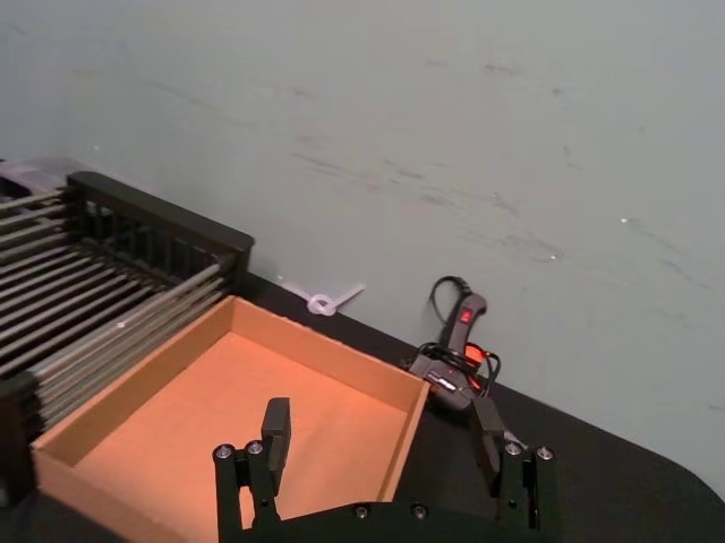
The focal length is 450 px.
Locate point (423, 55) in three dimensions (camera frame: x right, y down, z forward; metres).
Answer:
(0.048, -0.185, 0.369)

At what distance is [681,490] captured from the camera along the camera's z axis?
15.43 inches

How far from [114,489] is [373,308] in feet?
0.93

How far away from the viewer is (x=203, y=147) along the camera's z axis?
1.629 feet

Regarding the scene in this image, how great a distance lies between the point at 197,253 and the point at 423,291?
8.83 inches

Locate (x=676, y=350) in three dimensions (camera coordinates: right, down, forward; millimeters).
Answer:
(268, 62, 380)

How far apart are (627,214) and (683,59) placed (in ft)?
0.37

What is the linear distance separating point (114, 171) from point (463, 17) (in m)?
0.46

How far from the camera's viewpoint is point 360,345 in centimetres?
46.2

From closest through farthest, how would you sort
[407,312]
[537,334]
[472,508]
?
[472,508] < [537,334] < [407,312]

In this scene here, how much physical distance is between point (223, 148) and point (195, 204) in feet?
0.28

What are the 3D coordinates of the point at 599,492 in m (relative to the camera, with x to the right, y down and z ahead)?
(0.196, 0.179, 0.369)

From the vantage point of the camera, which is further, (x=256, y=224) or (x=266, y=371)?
(x=256, y=224)

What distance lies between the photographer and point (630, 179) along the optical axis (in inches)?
13.57

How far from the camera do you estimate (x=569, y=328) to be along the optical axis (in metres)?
0.41

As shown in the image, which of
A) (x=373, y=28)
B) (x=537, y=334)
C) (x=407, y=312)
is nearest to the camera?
(x=373, y=28)

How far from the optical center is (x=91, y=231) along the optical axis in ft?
1.58

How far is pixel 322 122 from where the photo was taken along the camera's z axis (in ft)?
1.40

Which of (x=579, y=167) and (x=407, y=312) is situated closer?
(x=579, y=167)

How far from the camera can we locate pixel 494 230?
15.76 inches

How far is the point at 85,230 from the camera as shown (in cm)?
47.6

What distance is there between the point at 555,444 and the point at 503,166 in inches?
10.04

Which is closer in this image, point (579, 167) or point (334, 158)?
point (579, 167)
